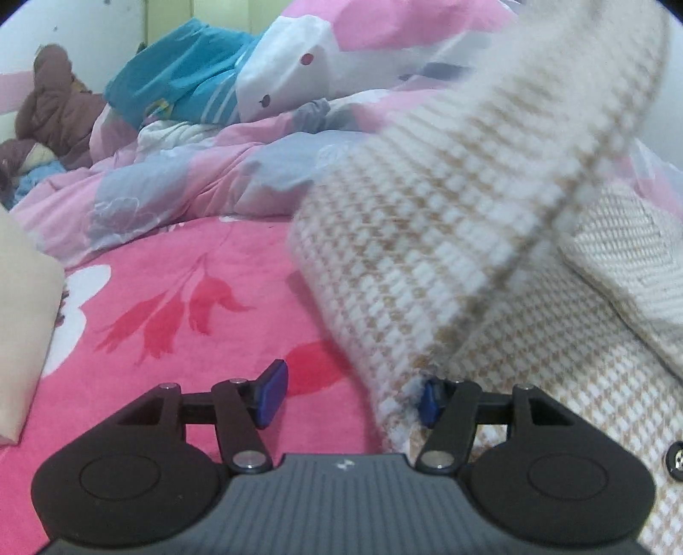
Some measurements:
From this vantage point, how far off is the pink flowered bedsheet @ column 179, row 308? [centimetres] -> 24.3 centimetres
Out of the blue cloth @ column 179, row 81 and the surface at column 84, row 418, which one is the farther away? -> the blue cloth @ column 179, row 81
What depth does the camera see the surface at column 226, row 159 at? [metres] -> 0.408 metres
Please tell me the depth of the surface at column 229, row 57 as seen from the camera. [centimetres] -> 43.2 centimetres
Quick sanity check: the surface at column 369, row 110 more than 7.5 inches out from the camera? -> yes
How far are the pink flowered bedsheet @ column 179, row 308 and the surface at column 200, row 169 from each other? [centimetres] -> 24.9 centimetres
